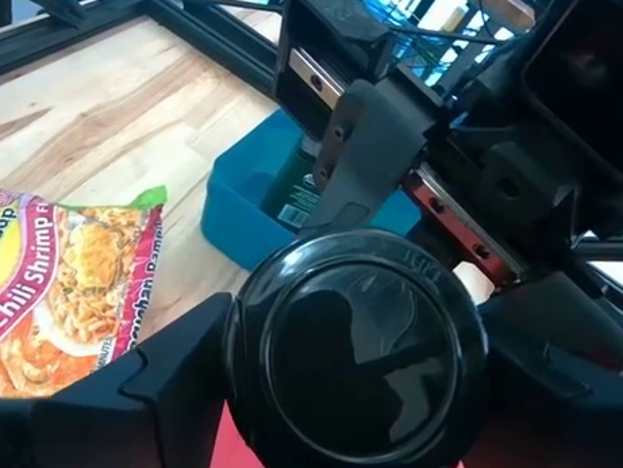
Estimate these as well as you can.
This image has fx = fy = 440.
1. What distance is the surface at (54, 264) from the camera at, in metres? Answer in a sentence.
From the look of it, the surface at (54, 264) is 0.229 meters from the camera.
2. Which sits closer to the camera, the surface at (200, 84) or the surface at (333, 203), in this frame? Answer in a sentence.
Of the surface at (333, 203) and the surface at (200, 84), the one nearer the lens is the surface at (333, 203).
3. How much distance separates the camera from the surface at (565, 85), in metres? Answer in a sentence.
From the viewpoint of this photo, the surface at (565, 85) is 0.114 meters away.
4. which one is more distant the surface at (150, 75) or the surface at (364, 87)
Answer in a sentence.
Between the surface at (364, 87) and the surface at (150, 75), the one that lies farther from the camera is the surface at (150, 75).
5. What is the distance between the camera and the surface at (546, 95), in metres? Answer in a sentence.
The camera is separated from the surface at (546, 95) by 0.120 meters.
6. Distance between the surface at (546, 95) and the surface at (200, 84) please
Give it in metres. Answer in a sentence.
Between the surface at (546, 95) and the surface at (200, 84), the distance is 0.397 meters.
